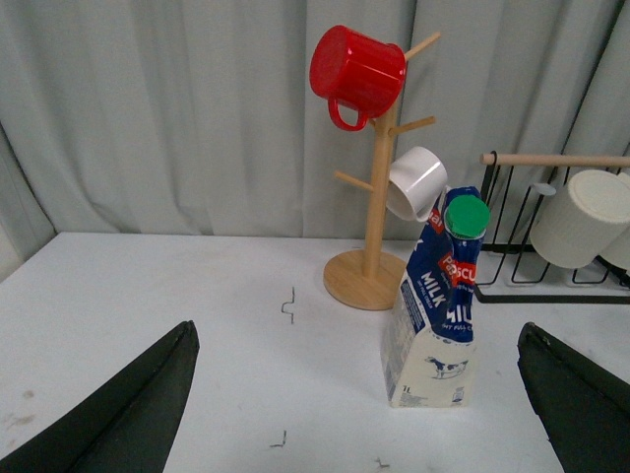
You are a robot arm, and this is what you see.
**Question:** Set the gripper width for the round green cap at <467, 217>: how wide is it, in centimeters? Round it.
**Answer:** 3

